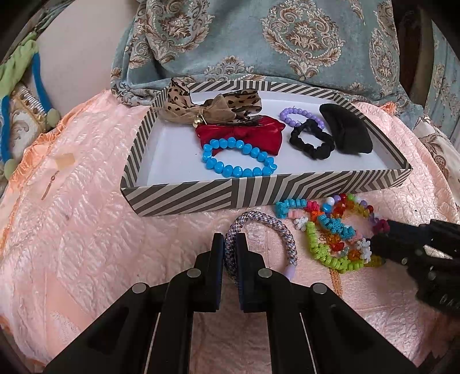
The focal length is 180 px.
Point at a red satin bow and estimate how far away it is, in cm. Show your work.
Pixel: (266, 135)
Edges: (196, 127), (282, 137)
Size in pixels = √((282 - 196)² + (137 - 127)²) = 87 px
True size ≈ 9.6 cm
Depth = focal length × true size / size in pixels = 180 × 9.6 / 87 = 19.9 cm
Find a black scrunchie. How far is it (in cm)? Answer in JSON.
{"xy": [323, 151], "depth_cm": 18.1}
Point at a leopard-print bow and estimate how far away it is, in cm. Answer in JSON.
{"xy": [232, 107], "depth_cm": 17.9}
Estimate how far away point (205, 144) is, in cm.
17.2
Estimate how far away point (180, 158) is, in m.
0.179
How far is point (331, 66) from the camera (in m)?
0.300
